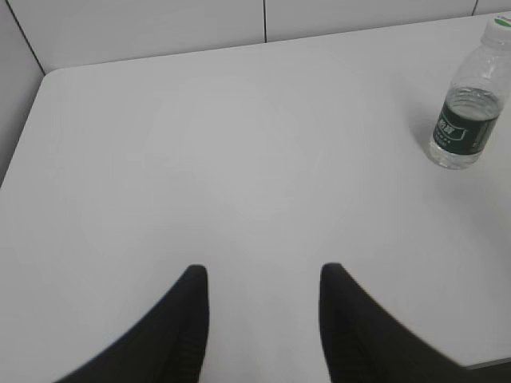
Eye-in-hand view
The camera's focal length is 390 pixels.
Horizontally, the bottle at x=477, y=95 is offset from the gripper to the right.
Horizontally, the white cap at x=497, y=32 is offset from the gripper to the right.
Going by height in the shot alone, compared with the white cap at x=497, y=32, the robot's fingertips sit lower.
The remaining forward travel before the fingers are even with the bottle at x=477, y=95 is 12.2in.
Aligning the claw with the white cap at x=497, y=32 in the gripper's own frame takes 8.8in to the right and 2.9in up.
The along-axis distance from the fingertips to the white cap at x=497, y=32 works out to 11.9in.
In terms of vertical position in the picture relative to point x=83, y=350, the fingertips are further up.
